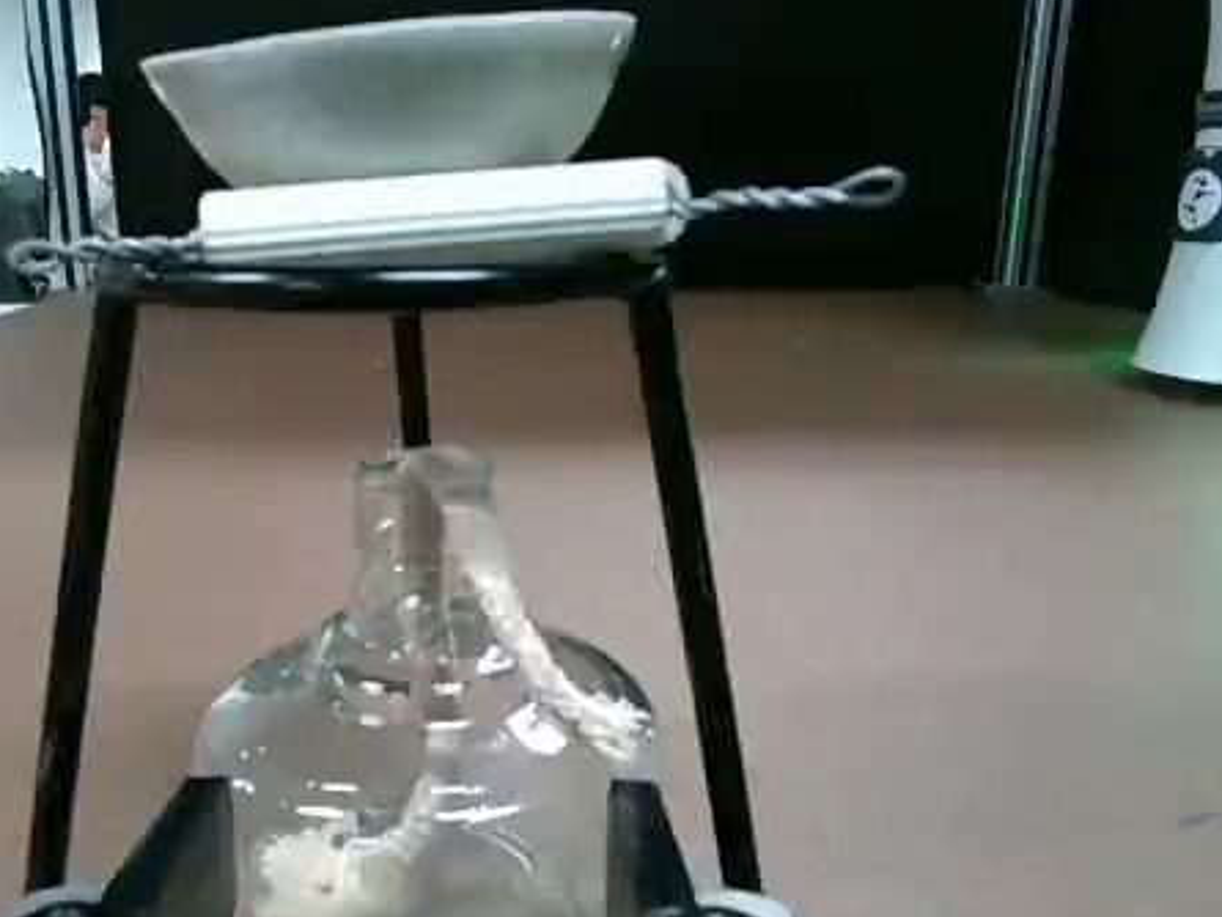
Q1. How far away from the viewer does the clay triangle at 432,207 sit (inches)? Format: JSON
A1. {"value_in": 4.6}

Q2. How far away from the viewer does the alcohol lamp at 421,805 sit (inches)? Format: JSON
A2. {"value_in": 6.1}

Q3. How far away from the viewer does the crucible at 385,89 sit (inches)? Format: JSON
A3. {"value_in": 4.6}

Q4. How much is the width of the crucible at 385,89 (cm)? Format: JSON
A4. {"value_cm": 1.6}

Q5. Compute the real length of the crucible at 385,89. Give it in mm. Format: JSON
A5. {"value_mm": 55}

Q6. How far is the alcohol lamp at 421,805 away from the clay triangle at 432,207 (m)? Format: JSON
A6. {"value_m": 0.085}

